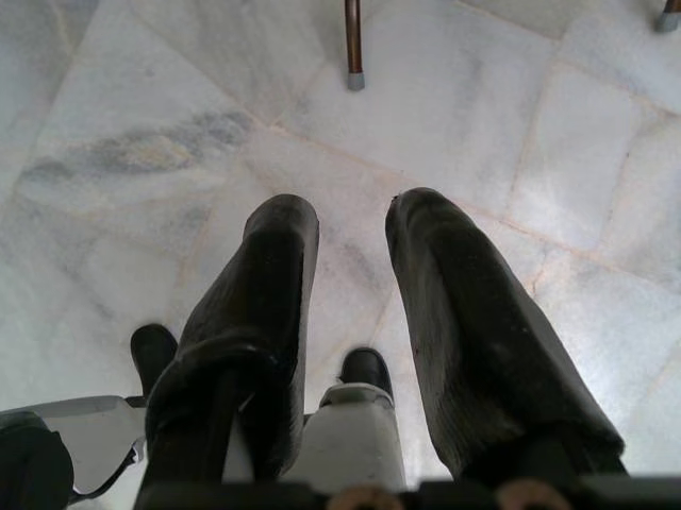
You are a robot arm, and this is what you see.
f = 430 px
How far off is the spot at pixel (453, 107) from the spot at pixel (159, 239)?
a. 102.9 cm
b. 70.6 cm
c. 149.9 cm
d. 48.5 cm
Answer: d
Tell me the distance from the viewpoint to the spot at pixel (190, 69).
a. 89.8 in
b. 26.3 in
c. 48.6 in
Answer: b
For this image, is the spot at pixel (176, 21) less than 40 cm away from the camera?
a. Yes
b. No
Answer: b
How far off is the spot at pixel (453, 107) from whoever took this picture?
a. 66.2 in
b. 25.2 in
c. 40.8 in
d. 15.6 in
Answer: b
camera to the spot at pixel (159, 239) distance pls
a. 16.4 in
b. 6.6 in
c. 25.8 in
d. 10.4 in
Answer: c
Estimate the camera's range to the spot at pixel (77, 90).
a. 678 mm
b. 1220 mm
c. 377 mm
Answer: a
